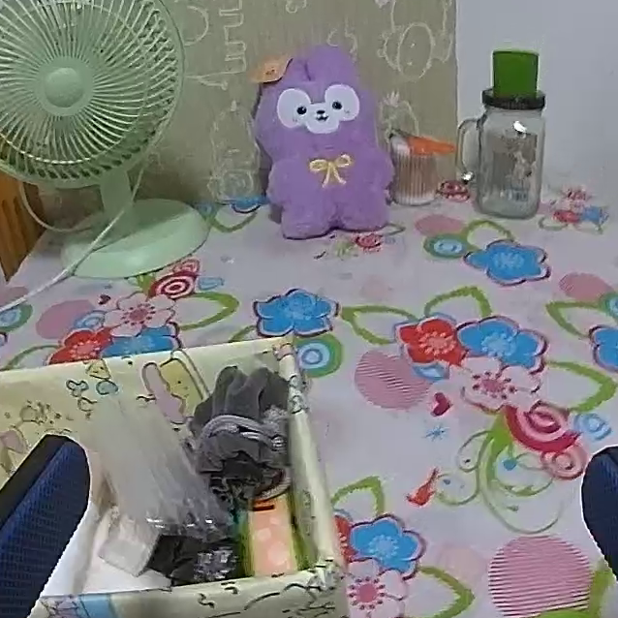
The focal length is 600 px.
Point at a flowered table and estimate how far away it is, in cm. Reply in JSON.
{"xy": [520, 370], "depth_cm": 42.8}
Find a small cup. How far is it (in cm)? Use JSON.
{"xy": [416, 167], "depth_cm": 68.8}
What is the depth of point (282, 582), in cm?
18.4
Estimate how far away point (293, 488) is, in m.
0.25
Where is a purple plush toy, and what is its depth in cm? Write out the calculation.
Location: (324, 142)
Endpoints: (262, 151), (379, 131)
Size in pixels = sqrt((379 - 262)^2 + (151 - 131)^2) = 119 px
True size: about 13.1 cm
Depth = focal length * true size / size in pixels = 600 * 13.1 / 119 = 66.1 cm
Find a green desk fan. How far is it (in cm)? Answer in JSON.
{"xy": [70, 89], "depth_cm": 45.6}
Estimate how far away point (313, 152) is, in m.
0.63
